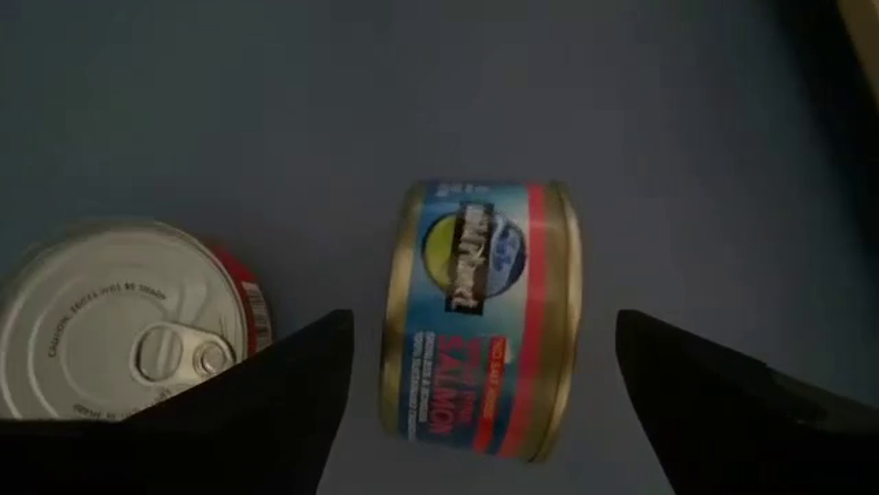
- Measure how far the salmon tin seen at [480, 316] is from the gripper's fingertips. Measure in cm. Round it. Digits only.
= 1
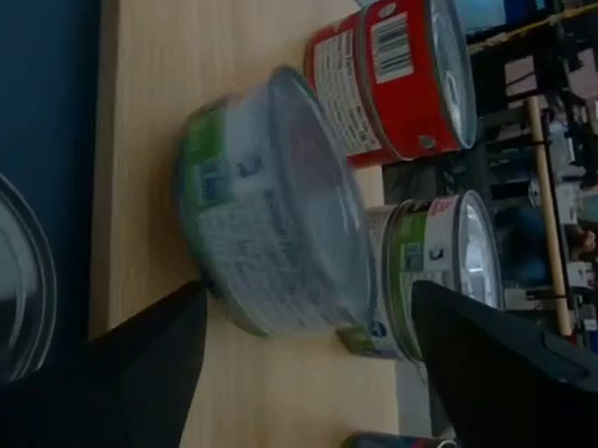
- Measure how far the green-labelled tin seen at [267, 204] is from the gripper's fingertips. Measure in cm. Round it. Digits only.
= 3
